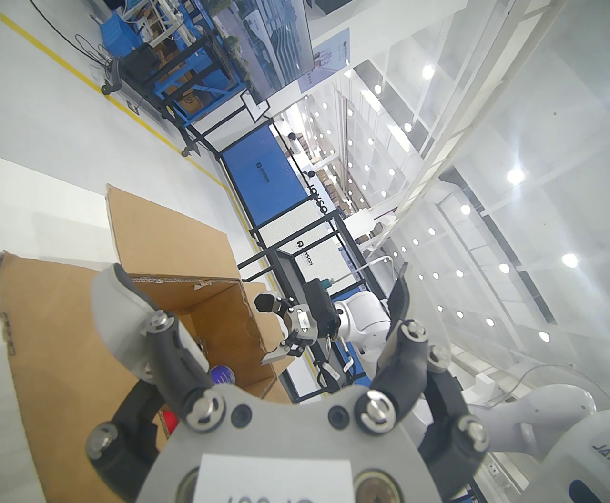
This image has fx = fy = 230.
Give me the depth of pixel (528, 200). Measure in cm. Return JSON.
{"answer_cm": 367}

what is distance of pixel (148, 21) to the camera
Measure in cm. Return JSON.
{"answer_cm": 204}

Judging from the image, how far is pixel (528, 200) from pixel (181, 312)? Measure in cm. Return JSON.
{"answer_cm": 549}

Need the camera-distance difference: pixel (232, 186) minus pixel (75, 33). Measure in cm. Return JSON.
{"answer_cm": 197}

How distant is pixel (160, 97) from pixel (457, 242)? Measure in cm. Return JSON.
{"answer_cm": 609}

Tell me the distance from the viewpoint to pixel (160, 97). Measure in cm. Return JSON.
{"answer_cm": 230}

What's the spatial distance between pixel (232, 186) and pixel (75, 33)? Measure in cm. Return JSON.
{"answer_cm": 228}

